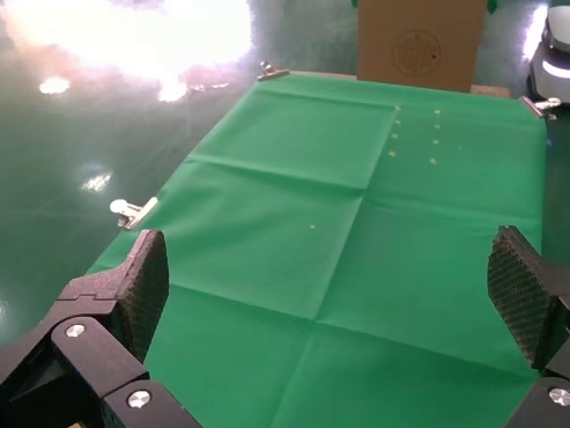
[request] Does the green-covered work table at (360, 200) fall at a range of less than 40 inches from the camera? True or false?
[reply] true
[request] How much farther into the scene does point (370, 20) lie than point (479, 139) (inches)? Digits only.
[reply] 26.2
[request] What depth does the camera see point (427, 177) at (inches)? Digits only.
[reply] 32.0
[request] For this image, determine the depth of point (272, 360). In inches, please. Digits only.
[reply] 22.7
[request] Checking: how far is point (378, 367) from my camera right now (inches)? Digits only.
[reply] 22.5
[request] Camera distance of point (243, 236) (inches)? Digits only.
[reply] 28.3
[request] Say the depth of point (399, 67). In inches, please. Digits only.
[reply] 64.5
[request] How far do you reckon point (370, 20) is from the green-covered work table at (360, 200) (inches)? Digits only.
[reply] 38.7
